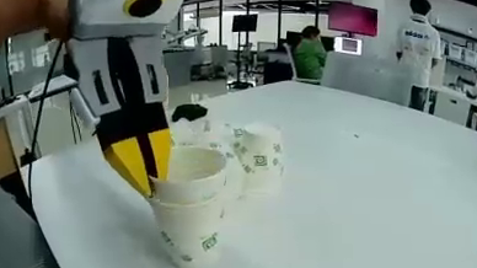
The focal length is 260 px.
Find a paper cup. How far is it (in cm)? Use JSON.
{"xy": [187, 226], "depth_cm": 20.1}
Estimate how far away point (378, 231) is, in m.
0.282
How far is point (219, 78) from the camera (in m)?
4.887
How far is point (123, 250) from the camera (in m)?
0.255
